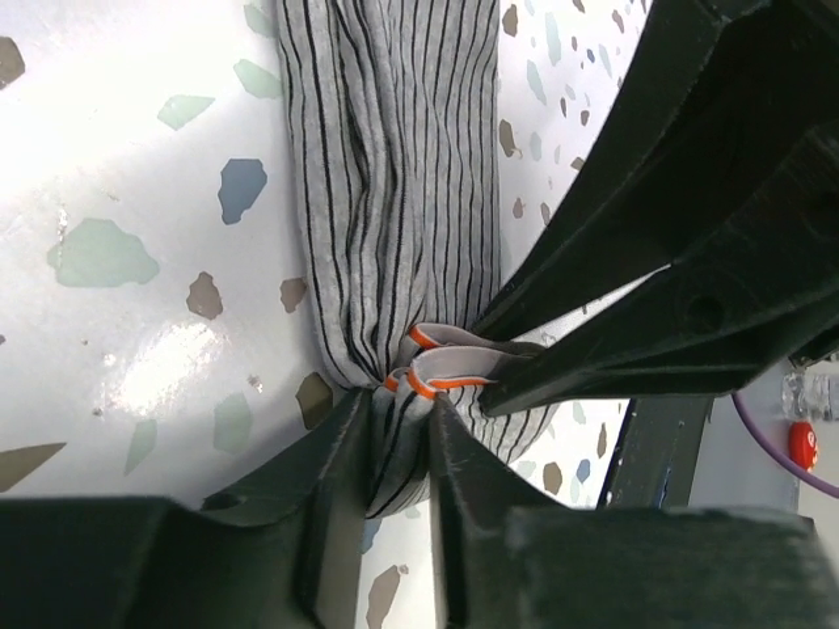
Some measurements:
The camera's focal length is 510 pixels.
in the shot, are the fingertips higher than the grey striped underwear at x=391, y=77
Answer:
no
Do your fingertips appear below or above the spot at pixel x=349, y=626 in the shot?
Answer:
above
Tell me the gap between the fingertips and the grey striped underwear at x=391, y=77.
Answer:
roughly 10.0 cm
